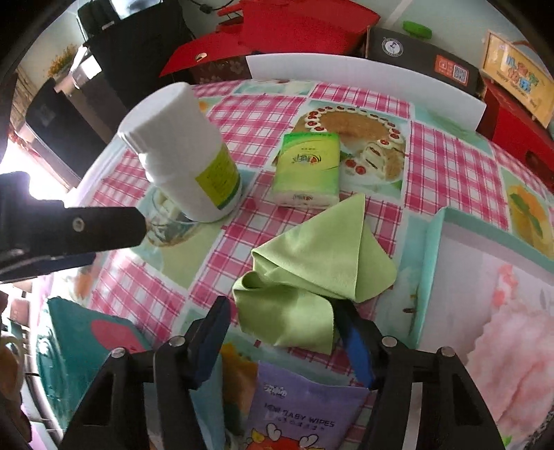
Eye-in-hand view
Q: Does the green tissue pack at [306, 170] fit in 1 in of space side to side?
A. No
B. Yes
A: A
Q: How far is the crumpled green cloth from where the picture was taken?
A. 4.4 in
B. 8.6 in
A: A
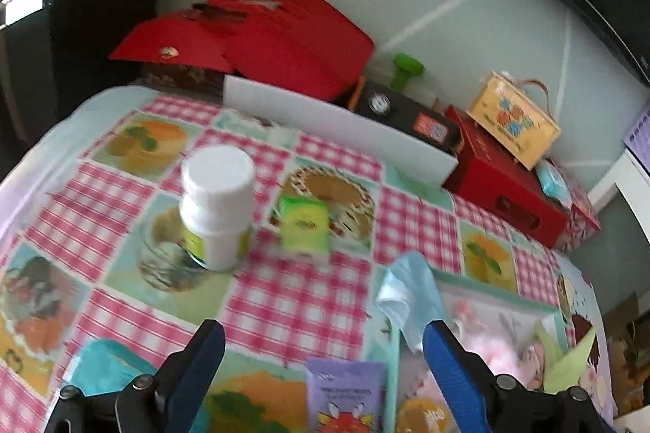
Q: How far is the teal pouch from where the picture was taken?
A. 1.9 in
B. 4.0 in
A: B
